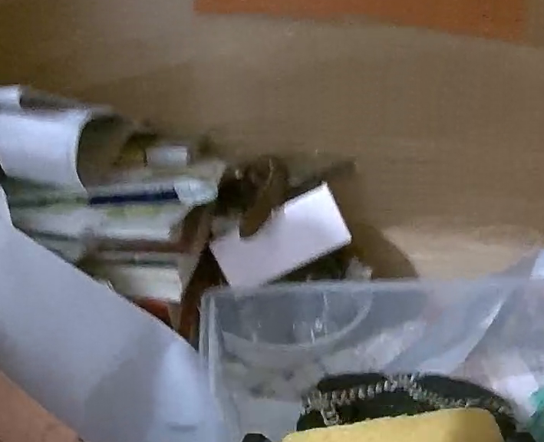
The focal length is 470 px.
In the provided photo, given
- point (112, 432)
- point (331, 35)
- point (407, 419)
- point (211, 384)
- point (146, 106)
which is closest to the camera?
point (407, 419)

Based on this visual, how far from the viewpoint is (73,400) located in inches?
7.47

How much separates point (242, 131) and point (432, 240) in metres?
0.159

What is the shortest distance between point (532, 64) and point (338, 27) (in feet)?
0.428

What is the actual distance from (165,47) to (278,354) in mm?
200

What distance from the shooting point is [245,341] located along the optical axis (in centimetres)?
24.3

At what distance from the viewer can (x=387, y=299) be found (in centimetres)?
22.3

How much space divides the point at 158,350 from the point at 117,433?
45 mm

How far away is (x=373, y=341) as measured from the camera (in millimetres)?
252

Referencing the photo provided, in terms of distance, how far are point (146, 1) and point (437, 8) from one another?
17.8cm

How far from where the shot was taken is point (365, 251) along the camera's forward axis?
33.8 centimetres

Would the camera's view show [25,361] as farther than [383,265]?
No

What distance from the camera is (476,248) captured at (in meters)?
0.336

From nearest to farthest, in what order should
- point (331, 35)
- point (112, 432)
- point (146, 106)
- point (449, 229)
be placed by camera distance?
1. point (112, 432)
2. point (331, 35)
3. point (146, 106)
4. point (449, 229)

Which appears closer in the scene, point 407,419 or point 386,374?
point 407,419

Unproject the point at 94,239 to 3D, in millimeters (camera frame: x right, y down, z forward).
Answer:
(-78, 5, 198)

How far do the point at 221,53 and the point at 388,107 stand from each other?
0.368 ft

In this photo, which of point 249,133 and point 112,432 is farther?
point 249,133

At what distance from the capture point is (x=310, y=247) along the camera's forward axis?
0.255m

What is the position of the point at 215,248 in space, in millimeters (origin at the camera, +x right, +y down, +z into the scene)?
(-31, 14, 256)

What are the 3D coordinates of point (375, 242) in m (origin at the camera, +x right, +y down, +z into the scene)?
(0.075, 0.015, 0.337)

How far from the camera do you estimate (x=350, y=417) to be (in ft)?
0.627

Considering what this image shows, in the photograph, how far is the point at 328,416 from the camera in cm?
19.2
